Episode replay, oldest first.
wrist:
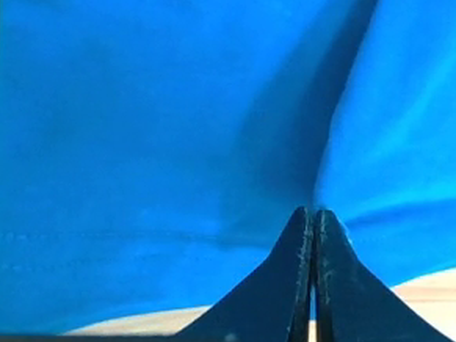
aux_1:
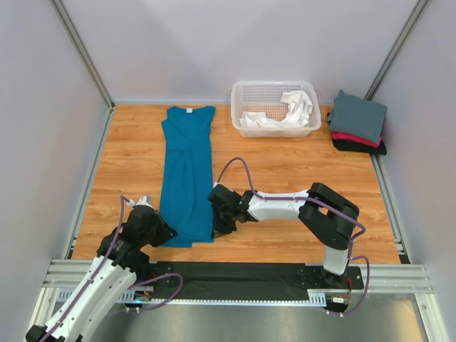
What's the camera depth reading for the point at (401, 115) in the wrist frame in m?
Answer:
Its depth is about 0.178 m.
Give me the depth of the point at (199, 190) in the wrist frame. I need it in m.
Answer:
0.167 m from the camera.
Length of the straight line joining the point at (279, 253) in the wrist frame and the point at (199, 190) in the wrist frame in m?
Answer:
About 0.059 m, straight-line.
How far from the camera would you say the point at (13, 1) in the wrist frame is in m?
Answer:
Somewhere near 0.129 m.
